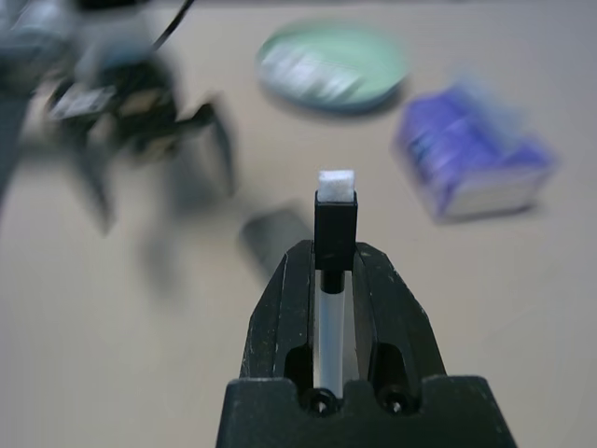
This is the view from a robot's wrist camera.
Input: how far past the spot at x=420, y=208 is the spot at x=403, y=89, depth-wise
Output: The gap is 0.154 m.
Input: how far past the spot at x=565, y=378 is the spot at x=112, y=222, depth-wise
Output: The gap is 0.046 m.
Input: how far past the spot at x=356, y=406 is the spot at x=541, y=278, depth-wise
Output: The gap is 0.255 m.
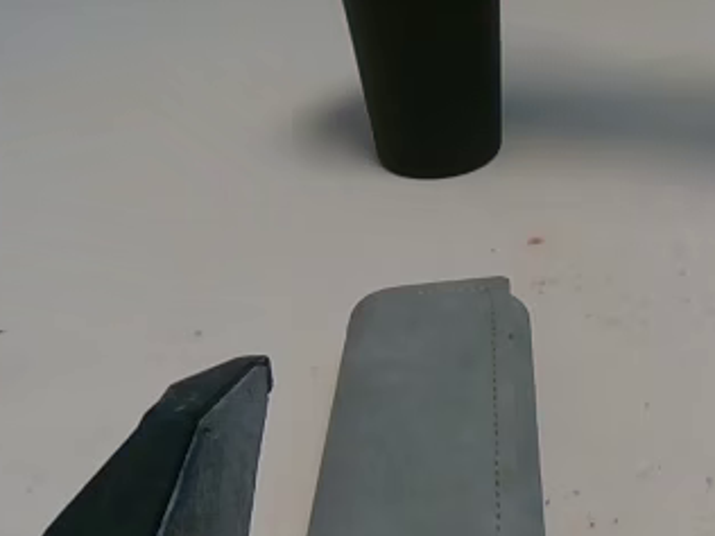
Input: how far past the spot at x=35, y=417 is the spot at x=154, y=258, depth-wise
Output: The gap is 0.077 m.
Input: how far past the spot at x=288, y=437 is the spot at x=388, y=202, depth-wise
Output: The gap is 0.115 m.
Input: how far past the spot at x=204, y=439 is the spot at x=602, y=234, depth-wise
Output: The gap is 0.247 m.
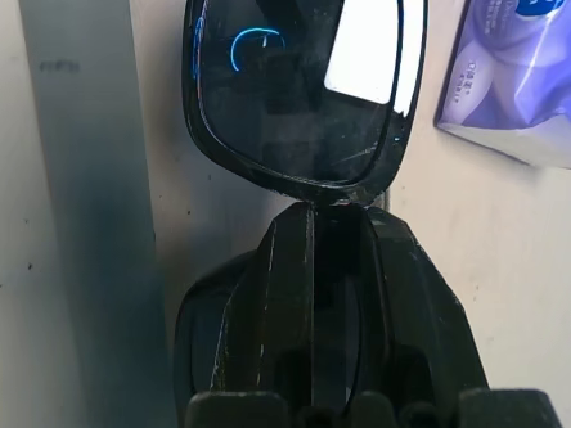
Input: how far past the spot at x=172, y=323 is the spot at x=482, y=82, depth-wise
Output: The gap is 0.039 m.
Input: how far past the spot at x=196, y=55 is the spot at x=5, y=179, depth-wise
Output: The gap is 0.023 m.
